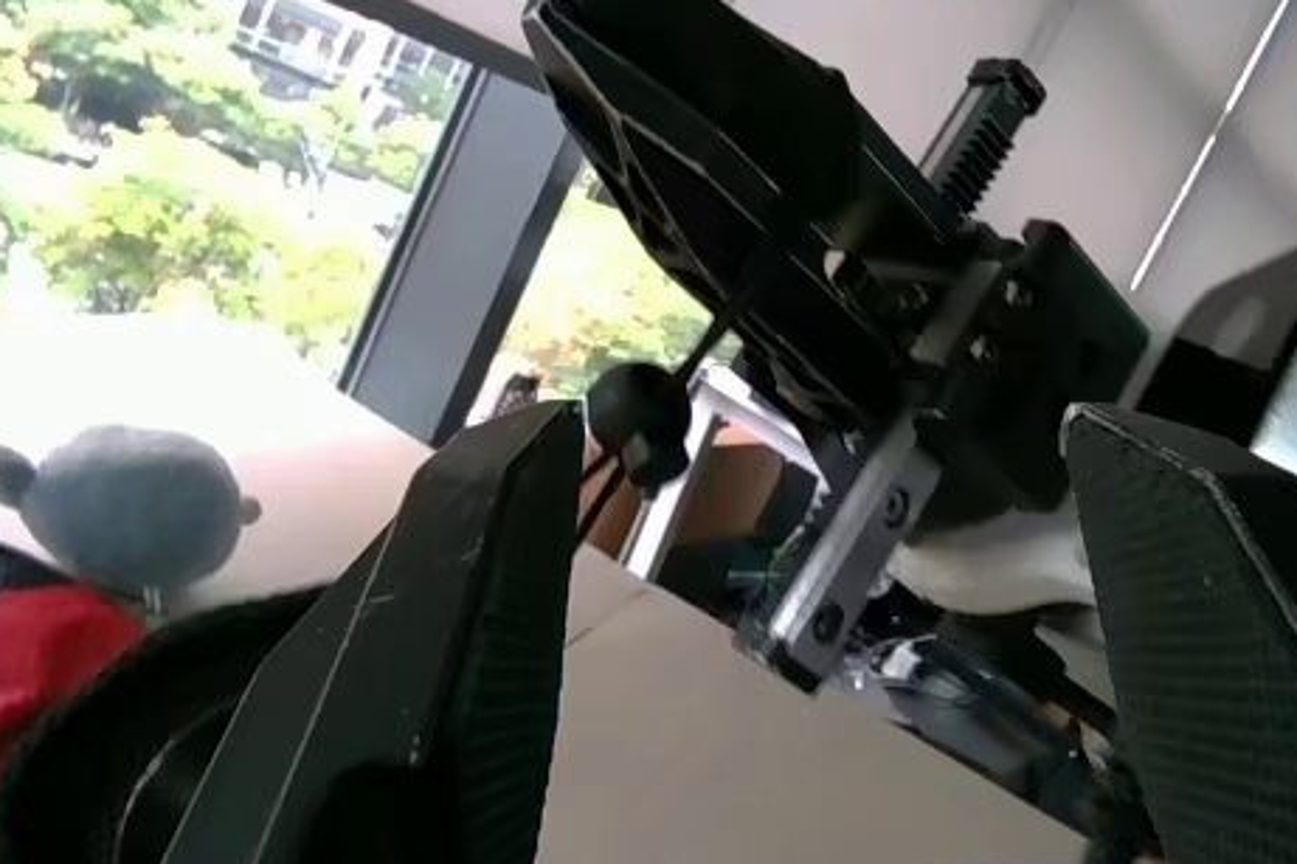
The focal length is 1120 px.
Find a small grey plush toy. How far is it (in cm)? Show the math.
Position in the image: (142, 510)
Edge pixels: (57, 558), (173, 432)
Apparent size = √((173 - 57)² + (558 - 432)²) = 171 px
Actual size ≈ 6.1 cm
Depth = focal length × actual size / apparent size = 1120 × 6.1 / 171 = 40.0 cm
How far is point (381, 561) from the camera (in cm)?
7.2
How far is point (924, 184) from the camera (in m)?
0.150
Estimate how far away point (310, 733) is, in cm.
6.2
